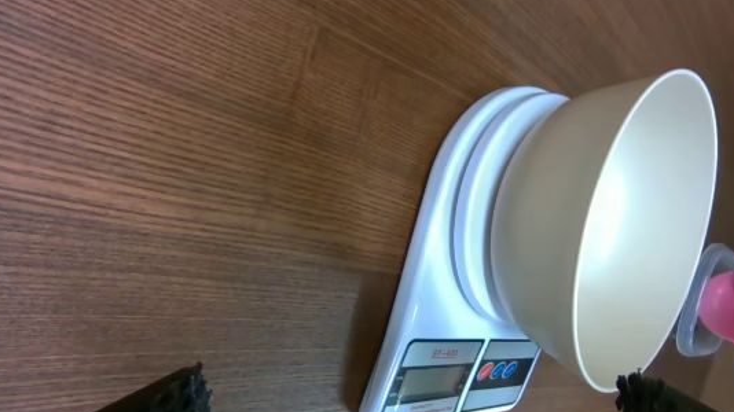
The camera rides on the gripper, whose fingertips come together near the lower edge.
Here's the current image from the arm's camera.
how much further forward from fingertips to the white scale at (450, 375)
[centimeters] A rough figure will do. About 14 cm, forward only.
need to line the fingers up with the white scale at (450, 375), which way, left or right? Right, judging by the image.
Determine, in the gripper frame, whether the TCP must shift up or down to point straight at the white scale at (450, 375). It's down.
